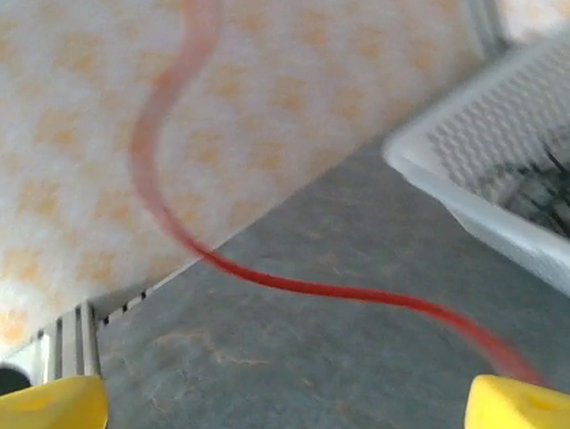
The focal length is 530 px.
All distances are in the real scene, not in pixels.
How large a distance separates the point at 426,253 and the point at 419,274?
2.6 centimetres

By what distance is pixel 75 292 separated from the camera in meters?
0.737

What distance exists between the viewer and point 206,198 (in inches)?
29.88

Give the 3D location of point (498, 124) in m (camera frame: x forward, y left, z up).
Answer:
(0.480, -0.194, 0.082)

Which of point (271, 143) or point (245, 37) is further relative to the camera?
point (271, 143)

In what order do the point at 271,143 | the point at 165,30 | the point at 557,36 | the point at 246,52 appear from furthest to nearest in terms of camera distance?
the point at 271,143
the point at 246,52
the point at 165,30
the point at 557,36

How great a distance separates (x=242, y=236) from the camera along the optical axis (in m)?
0.679

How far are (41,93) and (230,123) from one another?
24.1 centimetres

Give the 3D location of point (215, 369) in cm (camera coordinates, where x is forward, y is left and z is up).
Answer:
(50.4, 6.5, -14.6)

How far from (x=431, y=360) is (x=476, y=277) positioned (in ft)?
0.286

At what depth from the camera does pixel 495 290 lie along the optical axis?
1.379 ft

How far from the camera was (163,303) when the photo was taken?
0.642m

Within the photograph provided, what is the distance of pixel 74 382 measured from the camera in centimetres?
8.6

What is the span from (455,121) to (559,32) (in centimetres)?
13.1

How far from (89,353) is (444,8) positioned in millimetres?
689

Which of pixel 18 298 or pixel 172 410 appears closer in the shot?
pixel 172 410

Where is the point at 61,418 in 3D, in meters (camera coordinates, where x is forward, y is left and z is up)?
(0.077, 0.032, -0.029)

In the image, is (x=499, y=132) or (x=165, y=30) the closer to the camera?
(x=499, y=132)

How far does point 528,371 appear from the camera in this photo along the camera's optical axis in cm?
35.5

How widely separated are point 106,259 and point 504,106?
540mm

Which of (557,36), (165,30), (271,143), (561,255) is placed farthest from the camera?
(271,143)

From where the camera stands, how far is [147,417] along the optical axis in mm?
497

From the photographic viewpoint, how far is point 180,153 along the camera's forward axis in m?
0.724
